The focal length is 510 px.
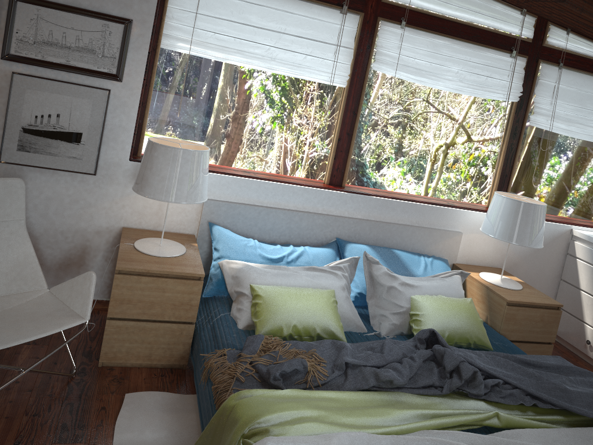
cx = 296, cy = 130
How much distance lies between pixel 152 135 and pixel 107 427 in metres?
1.59

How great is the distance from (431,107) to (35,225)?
2.67 metres

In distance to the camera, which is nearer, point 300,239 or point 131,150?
point 131,150

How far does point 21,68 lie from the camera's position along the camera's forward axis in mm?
2751

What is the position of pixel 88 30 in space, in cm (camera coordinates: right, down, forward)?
(-115, -55, 279)

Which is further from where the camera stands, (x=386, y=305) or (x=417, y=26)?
(x=417, y=26)

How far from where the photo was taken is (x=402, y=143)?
142 inches

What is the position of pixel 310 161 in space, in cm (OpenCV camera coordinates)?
(9, 21, 343)

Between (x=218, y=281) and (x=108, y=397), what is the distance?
0.77m

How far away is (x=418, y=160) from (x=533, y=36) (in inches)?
50.8

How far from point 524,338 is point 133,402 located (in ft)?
7.66

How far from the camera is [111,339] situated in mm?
2443

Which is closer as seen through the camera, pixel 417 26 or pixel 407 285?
pixel 407 285

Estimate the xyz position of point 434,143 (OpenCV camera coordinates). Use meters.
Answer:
(1.00, 0.10, 3.68)

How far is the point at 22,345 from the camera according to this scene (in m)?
2.51

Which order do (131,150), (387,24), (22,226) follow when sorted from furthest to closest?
(387,24) > (131,150) > (22,226)

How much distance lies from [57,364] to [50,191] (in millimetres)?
932

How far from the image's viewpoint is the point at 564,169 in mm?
4036

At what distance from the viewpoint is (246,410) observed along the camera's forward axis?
178 centimetres

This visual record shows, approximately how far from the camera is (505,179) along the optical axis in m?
3.88

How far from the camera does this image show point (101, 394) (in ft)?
7.44

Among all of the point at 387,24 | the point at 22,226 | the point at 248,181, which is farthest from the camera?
the point at 387,24

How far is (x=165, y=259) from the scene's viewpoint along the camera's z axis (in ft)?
8.59
